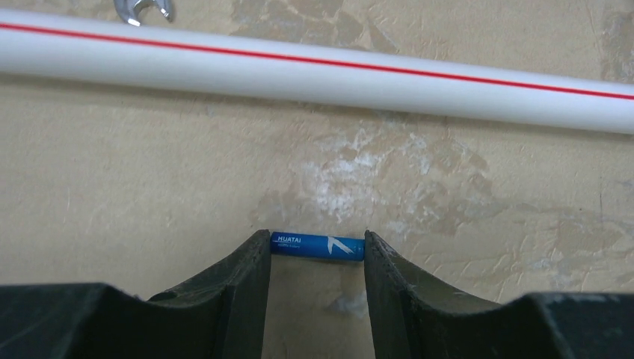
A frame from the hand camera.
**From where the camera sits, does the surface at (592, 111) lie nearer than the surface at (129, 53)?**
no

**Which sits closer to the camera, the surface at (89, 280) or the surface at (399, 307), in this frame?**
the surface at (399, 307)

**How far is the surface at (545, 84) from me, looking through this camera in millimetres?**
152 mm

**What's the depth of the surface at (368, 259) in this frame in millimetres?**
135 mm

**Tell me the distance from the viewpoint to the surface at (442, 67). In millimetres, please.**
147 mm

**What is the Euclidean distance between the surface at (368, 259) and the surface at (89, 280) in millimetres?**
123 mm

